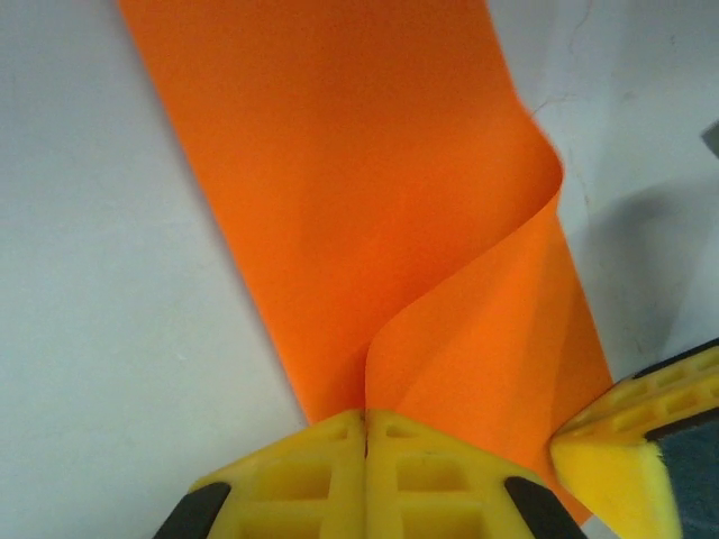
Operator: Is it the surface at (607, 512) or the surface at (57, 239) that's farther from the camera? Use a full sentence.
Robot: Between the surface at (57, 239) and the surface at (607, 512), the one that lies farther from the camera is the surface at (607, 512).
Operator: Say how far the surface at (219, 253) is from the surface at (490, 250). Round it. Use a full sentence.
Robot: The distance separating the surface at (219, 253) and the surface at (490, 250) is roughly 3 inches.
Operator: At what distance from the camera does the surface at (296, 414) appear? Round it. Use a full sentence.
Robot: Looking through the camera, the surface at (296, 414) is about 4 inches away.
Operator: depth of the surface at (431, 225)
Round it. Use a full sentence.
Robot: The z-distance from the camera to the surface at (431, 225) is 4 inches.
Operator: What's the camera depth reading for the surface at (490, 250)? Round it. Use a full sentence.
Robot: Seen from the camera, the surface at (490, 250) lies at a depth of 5 inches.
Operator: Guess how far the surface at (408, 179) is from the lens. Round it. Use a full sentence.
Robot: In camera coordinates, the surface at (408, 179) has a depth of 4 inches.
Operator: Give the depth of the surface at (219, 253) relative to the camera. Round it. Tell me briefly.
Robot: The depth of the surface at (219, 253) is 4 inches.
